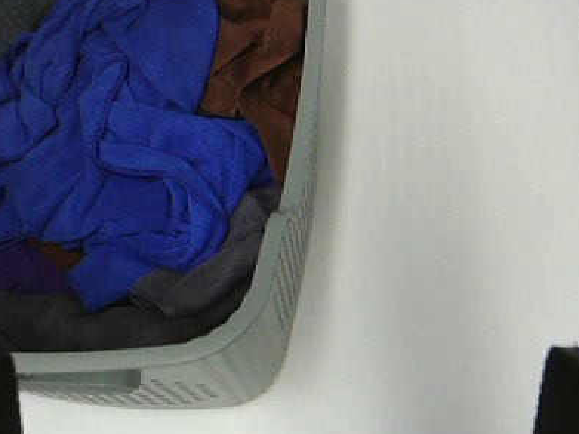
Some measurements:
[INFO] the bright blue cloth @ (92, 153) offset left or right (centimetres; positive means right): -12.7
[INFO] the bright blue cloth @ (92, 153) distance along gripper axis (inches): 15.8
